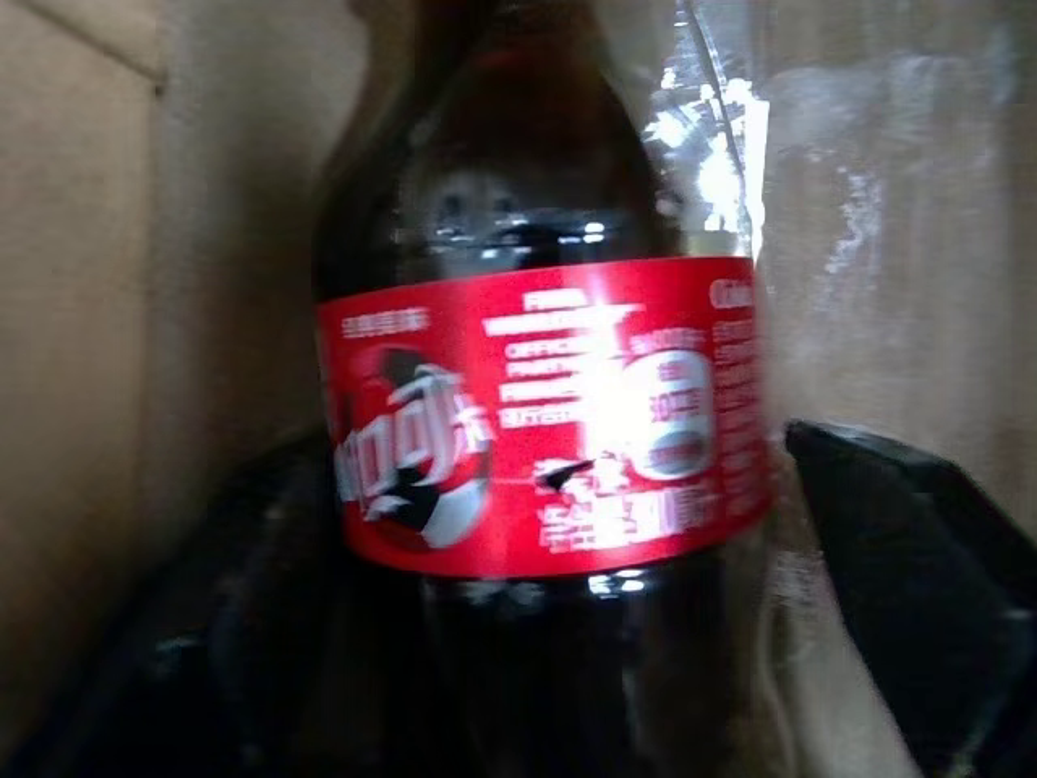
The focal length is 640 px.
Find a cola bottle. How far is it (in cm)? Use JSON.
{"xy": [545, 422], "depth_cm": 6.9}
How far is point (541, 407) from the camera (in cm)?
6.9
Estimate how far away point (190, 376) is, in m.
0.08
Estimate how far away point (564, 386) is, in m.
0.07
